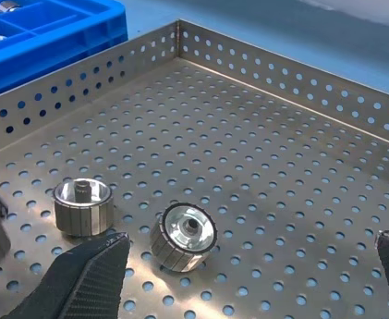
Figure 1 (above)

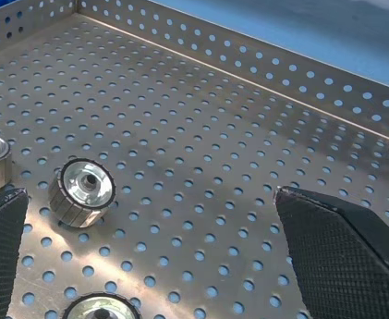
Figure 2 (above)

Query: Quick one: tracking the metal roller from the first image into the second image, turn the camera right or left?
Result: left
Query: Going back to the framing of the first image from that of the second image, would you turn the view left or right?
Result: left
